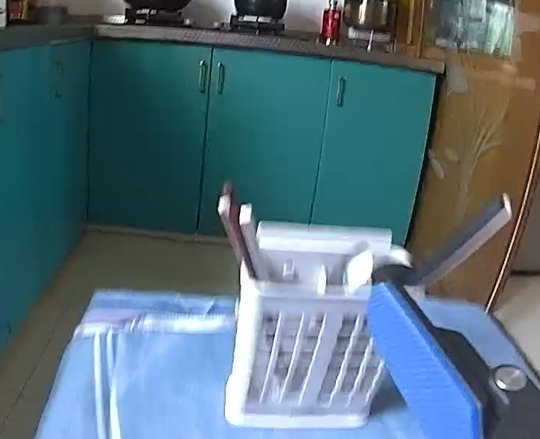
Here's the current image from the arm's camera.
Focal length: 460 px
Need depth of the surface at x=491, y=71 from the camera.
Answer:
I'd say 130 cm.
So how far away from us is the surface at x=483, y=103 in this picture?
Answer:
I'd estimate 137 cm.
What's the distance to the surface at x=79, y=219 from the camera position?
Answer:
155 cm, roughly.
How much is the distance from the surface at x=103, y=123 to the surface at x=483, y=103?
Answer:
About 132 cm, straight-line.
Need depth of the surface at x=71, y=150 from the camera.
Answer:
Its depth is about 136 cm.
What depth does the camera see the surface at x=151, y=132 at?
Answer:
About 157 cm from the camera.
